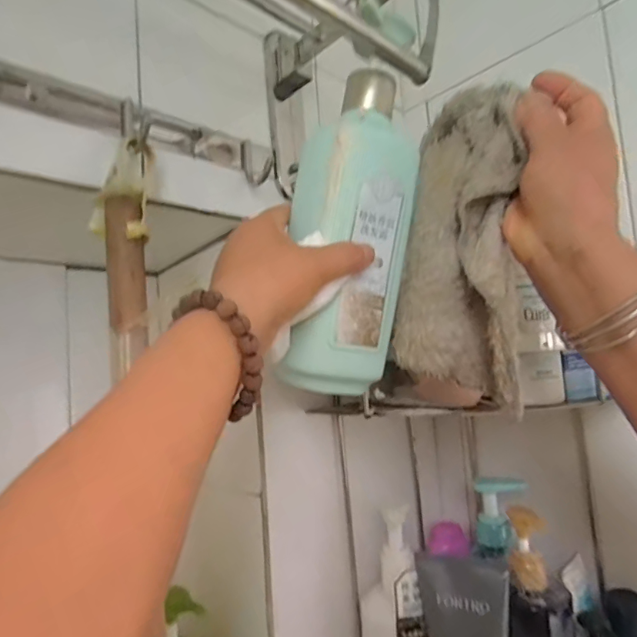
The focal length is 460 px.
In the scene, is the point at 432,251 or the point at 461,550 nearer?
the point at 432,251

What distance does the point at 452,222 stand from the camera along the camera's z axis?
0.983 ft

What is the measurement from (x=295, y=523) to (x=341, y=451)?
8.2 cm

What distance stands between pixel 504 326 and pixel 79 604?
0.24m

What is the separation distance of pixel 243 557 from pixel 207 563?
0.04m

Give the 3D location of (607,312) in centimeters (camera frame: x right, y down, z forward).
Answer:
(15.3, -0.3, 24.5)

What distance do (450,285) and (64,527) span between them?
0.25 m

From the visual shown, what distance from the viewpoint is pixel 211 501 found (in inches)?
17.77

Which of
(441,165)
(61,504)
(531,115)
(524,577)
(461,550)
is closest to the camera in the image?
(61,504)

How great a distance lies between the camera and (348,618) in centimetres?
45.6

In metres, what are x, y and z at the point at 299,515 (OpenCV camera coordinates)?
(-0.018, 0.193, 0.452)

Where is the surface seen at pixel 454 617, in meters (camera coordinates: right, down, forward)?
(0.110, 0.242, 0.374)

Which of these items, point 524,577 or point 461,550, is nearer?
point 524,577

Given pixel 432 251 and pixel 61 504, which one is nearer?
pixel 61 504

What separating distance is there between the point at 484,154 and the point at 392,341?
0.14 m

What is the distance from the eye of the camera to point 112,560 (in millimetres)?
149

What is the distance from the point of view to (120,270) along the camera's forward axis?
11.81 inches

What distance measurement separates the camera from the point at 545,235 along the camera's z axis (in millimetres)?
257

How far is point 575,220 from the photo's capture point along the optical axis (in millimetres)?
247

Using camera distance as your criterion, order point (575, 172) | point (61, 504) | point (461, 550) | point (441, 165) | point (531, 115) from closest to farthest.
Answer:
point (61, 504), point (575, 172), point (531, 115), point (441, 165), point (461, 550)

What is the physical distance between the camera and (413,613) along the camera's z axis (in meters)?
0.39

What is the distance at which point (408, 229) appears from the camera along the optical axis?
0.33 m

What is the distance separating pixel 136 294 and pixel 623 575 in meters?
0.50
